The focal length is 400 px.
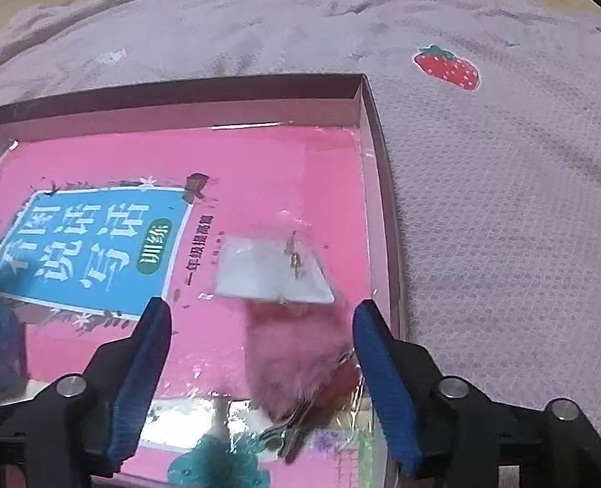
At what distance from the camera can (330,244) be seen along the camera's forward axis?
0.645 ft

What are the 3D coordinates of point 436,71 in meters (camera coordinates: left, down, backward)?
(-0.112, -0.134, -0.288)

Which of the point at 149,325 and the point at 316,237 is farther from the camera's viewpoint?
the point at 316,237

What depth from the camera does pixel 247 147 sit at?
24.7cm

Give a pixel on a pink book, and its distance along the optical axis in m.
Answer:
[108, 257], 0.193 m

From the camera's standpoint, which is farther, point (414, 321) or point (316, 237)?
point (316, 237)

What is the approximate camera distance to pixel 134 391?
0.268 ft

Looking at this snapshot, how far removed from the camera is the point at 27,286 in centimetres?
18.2

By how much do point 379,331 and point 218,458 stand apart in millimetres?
83

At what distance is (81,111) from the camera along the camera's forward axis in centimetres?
25.6

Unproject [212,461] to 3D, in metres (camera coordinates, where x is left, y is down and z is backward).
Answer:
(0.031, 0.083, -0.134)

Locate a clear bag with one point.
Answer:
(272, 273)

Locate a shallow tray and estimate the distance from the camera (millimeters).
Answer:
(375, 146), 201 millimeters

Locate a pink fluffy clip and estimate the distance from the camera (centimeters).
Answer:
(298, 362), 12.9 centimeters

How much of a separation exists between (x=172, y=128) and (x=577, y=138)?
0.289 m

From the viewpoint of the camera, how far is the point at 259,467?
5.24 inches

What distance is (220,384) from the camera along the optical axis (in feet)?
0.508

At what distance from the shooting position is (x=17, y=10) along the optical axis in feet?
2.164

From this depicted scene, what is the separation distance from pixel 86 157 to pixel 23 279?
0.105 m

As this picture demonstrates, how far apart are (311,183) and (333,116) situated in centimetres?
5.8

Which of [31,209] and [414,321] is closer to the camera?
[414,321]

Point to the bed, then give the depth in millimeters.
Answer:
(561,172), 211 millimeters
